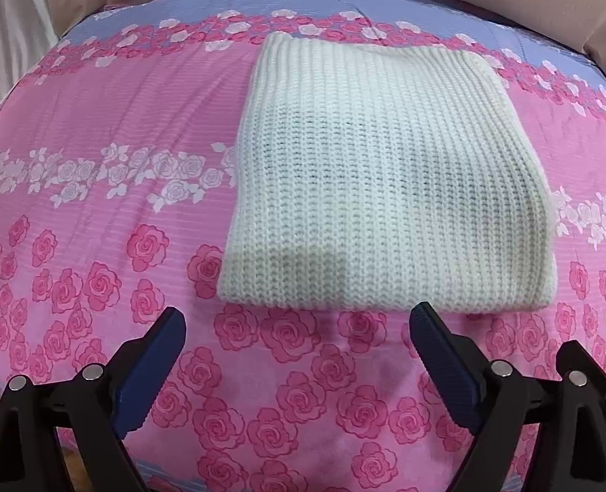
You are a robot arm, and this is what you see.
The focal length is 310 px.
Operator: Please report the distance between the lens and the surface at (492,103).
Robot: Approximately 18.8 cm.
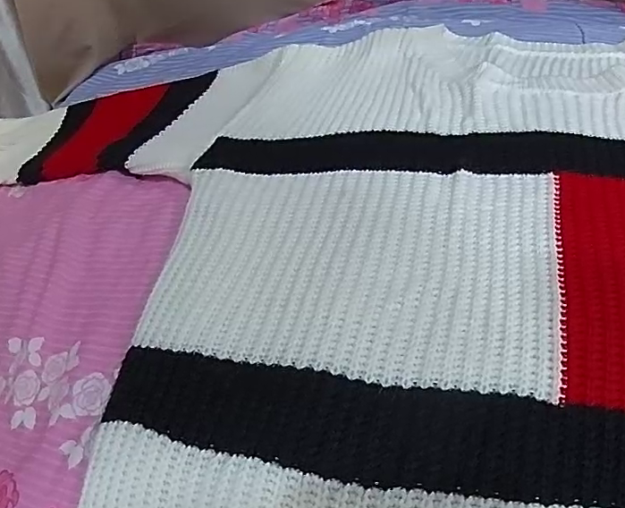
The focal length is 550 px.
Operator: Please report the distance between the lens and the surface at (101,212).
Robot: Approximately 41.6 cm.
